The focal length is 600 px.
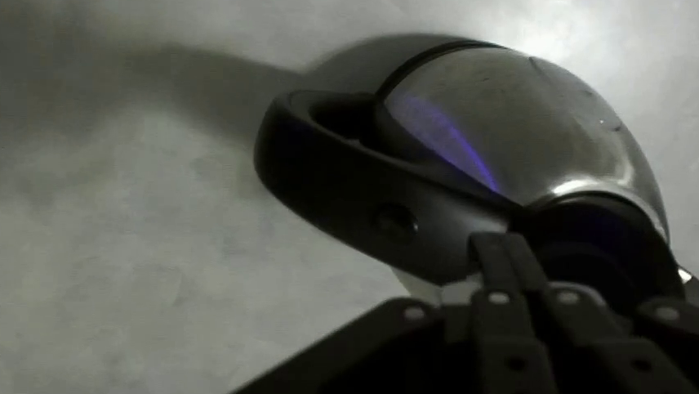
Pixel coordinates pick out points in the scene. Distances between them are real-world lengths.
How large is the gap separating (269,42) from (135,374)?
29.4 centimetres

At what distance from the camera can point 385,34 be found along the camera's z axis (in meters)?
0.417

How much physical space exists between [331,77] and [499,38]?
0.122m

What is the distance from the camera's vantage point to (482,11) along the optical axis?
1.349ft

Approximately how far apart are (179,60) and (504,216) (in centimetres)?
28.9

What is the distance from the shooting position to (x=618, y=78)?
0.426 metres

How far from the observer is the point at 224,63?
424 mm

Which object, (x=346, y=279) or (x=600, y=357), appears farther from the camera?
(x=346, y=279)

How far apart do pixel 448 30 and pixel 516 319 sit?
13.09 inches

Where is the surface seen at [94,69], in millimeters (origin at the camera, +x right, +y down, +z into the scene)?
(-174, -87, 427)

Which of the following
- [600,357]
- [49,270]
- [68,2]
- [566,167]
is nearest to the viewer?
[600,357]

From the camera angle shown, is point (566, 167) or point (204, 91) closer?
point (566, 167)

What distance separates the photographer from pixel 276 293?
48.2cm

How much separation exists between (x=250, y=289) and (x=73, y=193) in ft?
0.483

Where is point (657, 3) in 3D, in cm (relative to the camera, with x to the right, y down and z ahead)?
(21.7, -13.6, 40.8)

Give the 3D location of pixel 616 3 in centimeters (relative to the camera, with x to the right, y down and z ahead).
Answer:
(18.7, -13.5, 40.9)

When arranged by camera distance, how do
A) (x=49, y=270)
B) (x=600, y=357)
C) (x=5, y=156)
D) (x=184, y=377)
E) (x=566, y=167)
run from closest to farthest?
(x=600, y=357) < (x=566, y=167) < (x=5, y=156) < (x=49, y=270) < (x=184, y=377)

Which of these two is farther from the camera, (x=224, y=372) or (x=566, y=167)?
(x=224, y=372)

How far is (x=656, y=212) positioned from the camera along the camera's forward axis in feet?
0.745

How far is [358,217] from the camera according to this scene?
224 mm

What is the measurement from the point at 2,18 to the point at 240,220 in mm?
204

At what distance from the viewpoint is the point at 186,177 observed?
1.481 ft

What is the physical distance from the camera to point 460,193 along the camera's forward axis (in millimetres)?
218
